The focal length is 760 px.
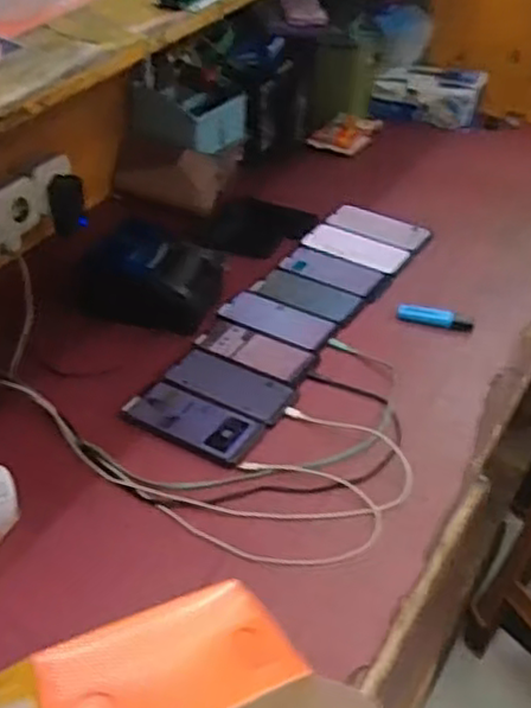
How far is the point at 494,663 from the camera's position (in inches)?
60.50

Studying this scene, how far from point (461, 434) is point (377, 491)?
0.14 metres

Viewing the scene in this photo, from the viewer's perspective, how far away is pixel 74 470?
2.846 ft

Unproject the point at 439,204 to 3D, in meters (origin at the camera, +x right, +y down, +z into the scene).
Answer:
(0.309, -0.264, 1.429)

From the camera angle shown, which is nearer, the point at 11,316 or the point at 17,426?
the point at 17,426

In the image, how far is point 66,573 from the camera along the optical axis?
2.480ft

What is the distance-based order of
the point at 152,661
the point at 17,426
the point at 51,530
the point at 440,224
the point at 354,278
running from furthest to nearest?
the point at 440,224, the point at 354,278, the point at 17,426, the point at 51,530, the point at 152,661

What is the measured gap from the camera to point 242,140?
1.46 meters

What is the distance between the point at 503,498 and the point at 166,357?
103.8 cm

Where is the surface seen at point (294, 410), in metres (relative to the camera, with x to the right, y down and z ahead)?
(0.035, 0.073, 0.960)

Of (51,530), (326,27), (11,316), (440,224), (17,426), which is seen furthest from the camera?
(326,27)

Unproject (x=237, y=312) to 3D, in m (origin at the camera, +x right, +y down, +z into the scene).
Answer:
(-0.043, -0.058, 1.129)

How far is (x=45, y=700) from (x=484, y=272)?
3.621 feet

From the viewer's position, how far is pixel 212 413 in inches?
37.03

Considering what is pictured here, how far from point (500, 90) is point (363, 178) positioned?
398mm

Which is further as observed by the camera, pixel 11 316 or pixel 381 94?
pixel 381 94

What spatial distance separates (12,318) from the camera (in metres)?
1.03

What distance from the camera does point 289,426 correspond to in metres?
0.94

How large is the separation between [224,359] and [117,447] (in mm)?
209

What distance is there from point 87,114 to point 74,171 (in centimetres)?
9.2

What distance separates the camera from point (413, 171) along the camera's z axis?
1.53 meters

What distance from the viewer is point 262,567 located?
30.52 inches

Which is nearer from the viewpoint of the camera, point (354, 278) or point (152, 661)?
point (152, 661)
